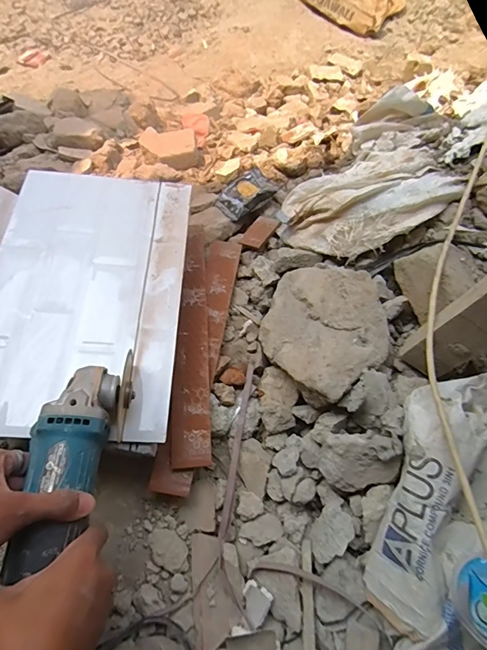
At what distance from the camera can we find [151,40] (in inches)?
49.34

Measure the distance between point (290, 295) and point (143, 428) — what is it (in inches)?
10.97

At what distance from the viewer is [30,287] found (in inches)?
19.99

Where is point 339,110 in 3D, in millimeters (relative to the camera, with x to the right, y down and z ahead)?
(251, -561, 1023)

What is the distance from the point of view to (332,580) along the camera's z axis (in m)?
0.448

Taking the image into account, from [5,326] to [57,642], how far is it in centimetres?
34.7

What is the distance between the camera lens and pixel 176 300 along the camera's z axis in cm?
52.7

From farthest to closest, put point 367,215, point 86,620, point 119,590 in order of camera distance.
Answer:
point 367,215, point 119,590, point 86,620

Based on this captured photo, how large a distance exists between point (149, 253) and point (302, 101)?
0.849m

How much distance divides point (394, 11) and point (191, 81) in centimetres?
83.7

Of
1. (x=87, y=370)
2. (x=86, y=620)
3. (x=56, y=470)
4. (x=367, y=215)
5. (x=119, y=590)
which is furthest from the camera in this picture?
(x=367, y=215)

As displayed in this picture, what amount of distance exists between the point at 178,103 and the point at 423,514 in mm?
1131

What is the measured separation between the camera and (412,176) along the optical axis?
58.9 cm

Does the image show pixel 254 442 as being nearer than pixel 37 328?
No

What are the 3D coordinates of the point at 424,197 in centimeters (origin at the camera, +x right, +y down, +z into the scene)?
(25.9, -18.1, 55.8)

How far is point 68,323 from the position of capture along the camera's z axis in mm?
498

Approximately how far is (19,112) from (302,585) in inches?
42.13

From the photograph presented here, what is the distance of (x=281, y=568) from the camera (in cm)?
45.1

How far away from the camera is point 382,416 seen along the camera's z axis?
0.463 meters

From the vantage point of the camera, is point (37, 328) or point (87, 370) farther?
point (37, 328)

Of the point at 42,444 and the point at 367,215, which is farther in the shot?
the point at 367,215

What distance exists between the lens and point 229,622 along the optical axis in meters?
0.452

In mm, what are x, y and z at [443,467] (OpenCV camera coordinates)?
(204, 145, 399)
